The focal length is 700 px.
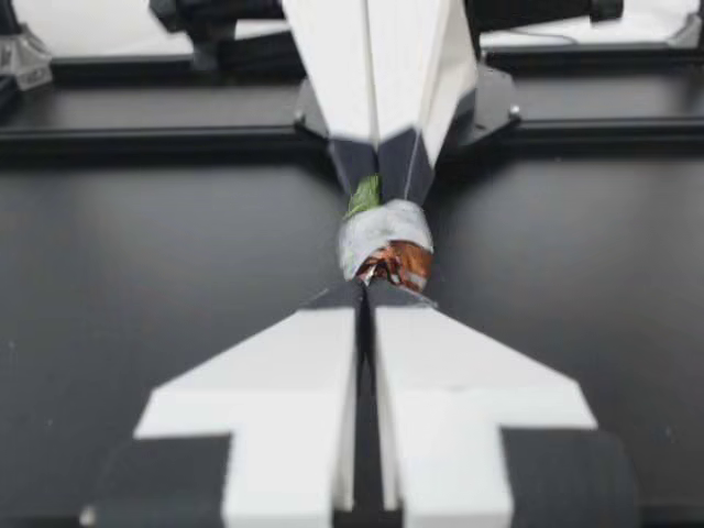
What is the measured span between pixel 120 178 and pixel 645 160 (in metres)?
0.446

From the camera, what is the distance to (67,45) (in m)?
0.834

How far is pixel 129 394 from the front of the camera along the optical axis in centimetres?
41.5

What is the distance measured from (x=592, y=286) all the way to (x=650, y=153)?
0.614 feet

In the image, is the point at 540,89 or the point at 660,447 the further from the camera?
the point at 540,89

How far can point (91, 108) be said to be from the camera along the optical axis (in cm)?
71.8

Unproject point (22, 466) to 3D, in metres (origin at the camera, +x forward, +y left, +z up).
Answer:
(0.378, 0.190, -0.112)

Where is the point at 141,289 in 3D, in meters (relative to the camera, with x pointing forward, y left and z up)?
(0.488, 0.162, -0.021)

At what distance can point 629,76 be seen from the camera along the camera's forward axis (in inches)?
27.85

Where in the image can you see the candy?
(380,239)

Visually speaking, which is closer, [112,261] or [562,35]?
[112,261]

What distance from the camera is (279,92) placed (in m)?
0.721

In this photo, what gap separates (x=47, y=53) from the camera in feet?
2.562

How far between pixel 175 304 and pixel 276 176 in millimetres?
165

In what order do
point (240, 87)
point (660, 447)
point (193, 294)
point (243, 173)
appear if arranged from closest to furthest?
point (660, 447) → point (193, 294) → point (243, 173) → point (240, 87)

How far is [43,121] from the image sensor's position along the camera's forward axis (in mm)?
700

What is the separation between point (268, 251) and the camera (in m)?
0.515

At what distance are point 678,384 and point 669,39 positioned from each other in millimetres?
476
